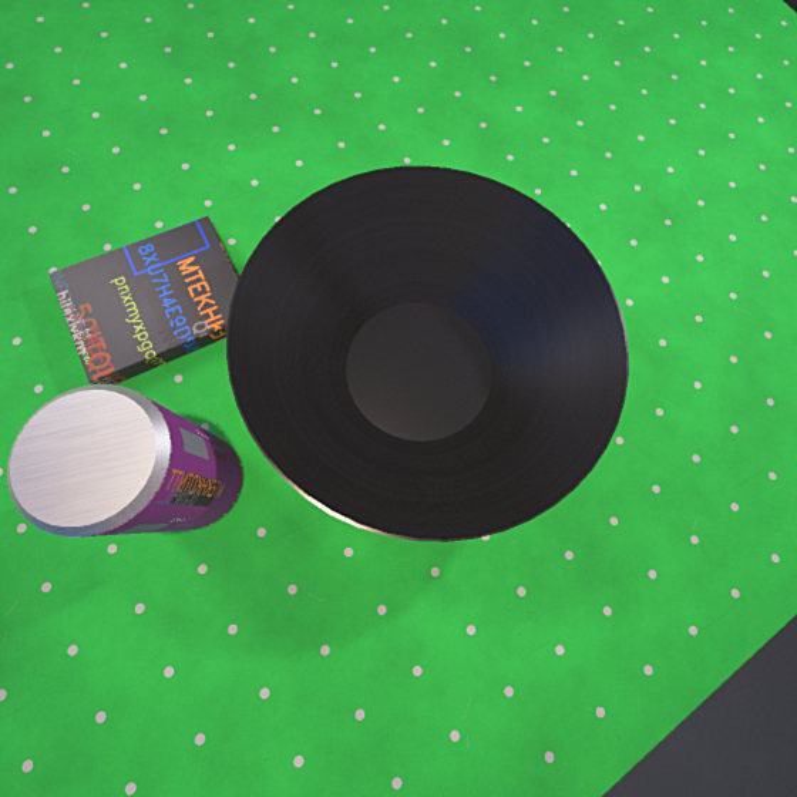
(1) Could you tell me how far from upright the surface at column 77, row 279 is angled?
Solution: 90 deg
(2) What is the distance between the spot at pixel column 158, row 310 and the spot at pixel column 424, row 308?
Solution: 20 cm
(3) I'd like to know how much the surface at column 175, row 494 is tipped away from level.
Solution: 90 deg
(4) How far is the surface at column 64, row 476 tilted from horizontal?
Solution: 0 deg
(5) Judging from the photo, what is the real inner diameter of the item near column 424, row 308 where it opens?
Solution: 24 cm
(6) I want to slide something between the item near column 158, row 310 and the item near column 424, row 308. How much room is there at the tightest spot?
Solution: 4 cm
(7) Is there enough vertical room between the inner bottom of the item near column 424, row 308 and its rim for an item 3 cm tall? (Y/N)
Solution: Y
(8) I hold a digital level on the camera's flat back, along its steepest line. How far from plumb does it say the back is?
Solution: 74 deg
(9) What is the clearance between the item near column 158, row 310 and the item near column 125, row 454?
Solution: 6 cm
